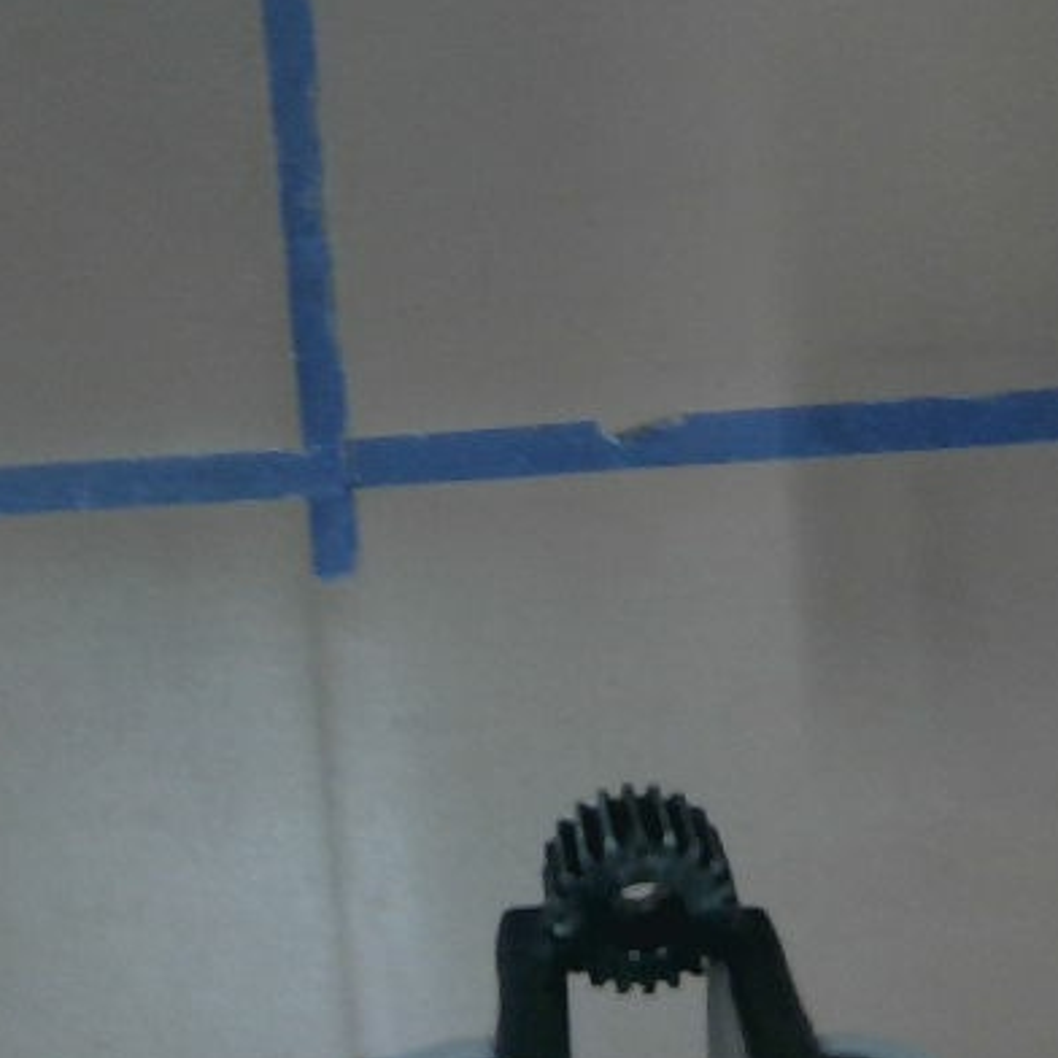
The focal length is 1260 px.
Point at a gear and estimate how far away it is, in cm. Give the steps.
Location: (635, 870)
Edge pixels: (604, 795), (667, 982)
Size in pixels = √((667 - 604)² + (982 - 795)²) = 197 px
Physical size ≈ 2.3 cm
Distance = focal length · physical size / size in pixels = 1260 · 2.3 / 197 = 14.7 cm
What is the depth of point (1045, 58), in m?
0.229
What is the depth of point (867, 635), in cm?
24.3
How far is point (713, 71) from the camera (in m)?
0.236
